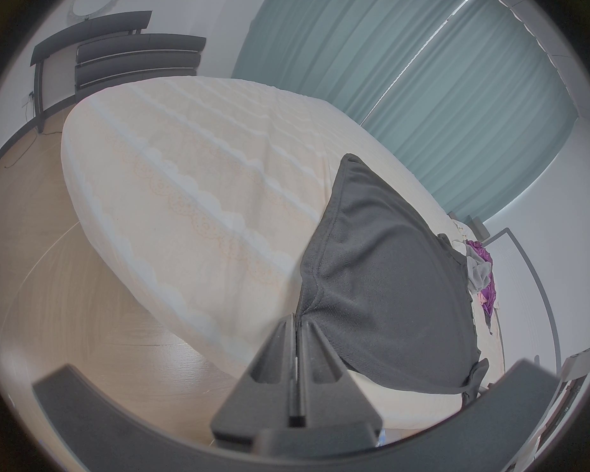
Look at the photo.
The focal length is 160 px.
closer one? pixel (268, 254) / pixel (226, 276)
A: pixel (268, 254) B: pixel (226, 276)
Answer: B
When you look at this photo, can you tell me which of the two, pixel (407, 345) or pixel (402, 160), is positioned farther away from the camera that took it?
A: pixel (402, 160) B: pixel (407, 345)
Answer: A
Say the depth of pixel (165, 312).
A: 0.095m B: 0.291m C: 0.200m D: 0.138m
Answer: A
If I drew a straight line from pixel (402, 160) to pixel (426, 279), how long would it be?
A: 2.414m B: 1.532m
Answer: B
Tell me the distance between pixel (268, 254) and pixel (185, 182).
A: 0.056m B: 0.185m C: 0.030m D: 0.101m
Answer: D
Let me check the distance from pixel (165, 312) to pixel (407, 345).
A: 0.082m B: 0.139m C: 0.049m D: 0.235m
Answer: D
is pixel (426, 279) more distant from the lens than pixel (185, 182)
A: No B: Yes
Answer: B
